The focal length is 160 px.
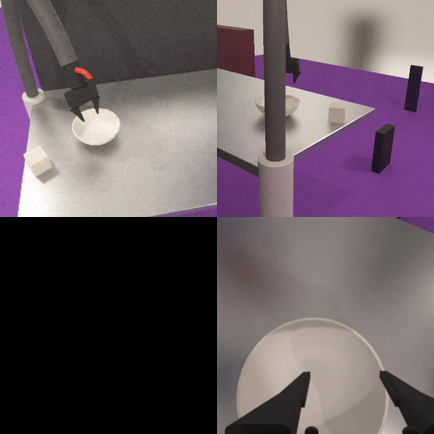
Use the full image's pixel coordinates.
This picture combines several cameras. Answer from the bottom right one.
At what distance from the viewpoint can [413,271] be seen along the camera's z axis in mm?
256

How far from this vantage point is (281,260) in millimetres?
265

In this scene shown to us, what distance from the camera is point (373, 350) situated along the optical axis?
178 millimetres

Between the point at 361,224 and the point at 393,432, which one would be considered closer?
the point at 393,432

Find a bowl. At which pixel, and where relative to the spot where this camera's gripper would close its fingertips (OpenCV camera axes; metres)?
[334,375], offset (-0.002, 0.033, 0.106)

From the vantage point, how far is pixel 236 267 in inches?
10.37

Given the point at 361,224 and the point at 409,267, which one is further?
the point at 361,224

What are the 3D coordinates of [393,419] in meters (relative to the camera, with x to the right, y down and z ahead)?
(0.088, 0.122, 0.209)

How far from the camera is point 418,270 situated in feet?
0.839

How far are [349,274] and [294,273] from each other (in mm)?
89

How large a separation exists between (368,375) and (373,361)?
2.2 cm

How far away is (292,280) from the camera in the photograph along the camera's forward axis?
256mm

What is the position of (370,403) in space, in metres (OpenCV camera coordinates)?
(0.053, 0.092, 0.188)

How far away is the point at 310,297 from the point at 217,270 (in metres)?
0.160

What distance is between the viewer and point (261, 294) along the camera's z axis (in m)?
0.252

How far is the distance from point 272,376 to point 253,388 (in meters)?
0.027

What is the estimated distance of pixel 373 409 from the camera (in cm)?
18.2

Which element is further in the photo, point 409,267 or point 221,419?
point 409,267
